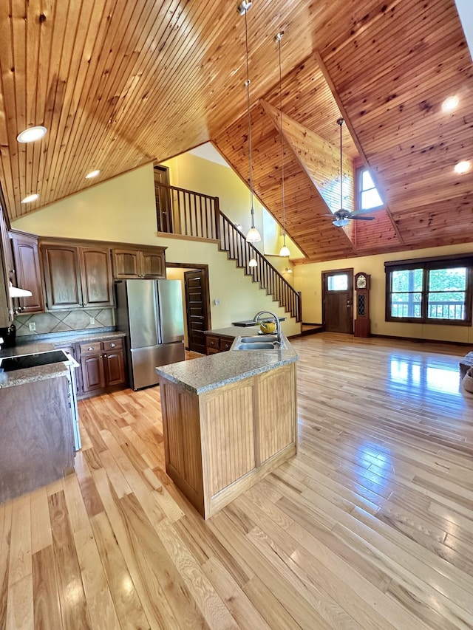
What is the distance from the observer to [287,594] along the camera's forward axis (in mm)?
1279

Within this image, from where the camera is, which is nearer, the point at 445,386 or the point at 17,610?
the point at 17,610

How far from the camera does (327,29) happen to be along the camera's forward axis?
325cm

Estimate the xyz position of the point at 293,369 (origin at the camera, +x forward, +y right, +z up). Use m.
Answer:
(2.30, 0.51, -0.48)

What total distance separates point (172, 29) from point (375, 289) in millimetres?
7687

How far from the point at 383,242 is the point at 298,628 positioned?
7.85 metres

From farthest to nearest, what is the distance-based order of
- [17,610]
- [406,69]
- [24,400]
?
[406,69] > [24,400] > [17,610]

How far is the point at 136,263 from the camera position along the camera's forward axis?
463 cm

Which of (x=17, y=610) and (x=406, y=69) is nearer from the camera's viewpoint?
(x=17, y=610)

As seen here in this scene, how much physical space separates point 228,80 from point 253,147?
325 cm

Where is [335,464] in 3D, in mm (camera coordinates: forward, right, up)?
(2254, 854, -1292)

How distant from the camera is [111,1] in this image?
3.83 feet

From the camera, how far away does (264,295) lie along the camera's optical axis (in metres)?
7.16

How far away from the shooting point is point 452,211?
18.1 ft

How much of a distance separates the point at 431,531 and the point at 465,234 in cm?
677

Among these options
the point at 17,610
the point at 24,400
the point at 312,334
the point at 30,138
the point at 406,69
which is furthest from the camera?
the point at 312,334

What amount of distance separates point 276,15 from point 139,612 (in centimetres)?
442

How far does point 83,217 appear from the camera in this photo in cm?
416

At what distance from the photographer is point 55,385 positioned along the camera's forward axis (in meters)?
2.21

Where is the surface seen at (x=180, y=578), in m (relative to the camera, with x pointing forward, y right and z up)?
(1.38, -0.30, -1.40)

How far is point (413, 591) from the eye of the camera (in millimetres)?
1278

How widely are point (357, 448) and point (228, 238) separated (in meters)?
5.25
